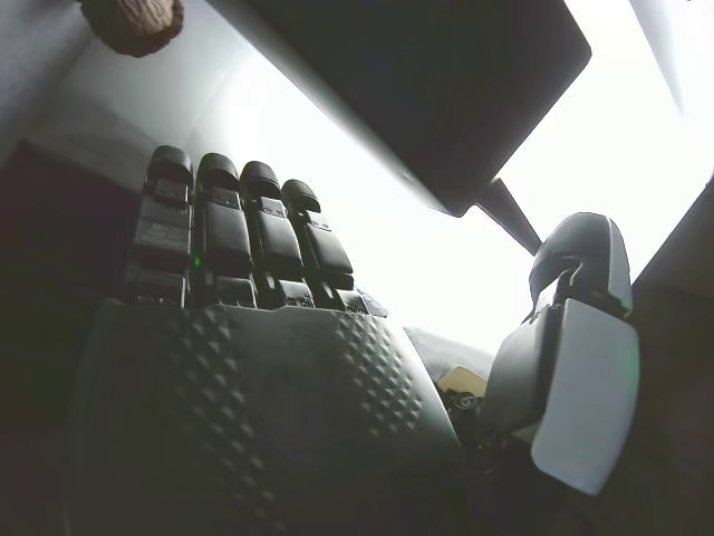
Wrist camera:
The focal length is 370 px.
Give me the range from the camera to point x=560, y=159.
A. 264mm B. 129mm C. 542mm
C
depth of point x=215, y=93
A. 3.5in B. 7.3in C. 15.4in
C
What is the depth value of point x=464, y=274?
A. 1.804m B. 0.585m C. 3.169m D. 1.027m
B
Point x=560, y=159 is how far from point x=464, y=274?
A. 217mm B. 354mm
A
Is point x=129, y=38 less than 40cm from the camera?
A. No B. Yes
B
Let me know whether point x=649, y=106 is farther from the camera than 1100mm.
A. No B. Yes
A
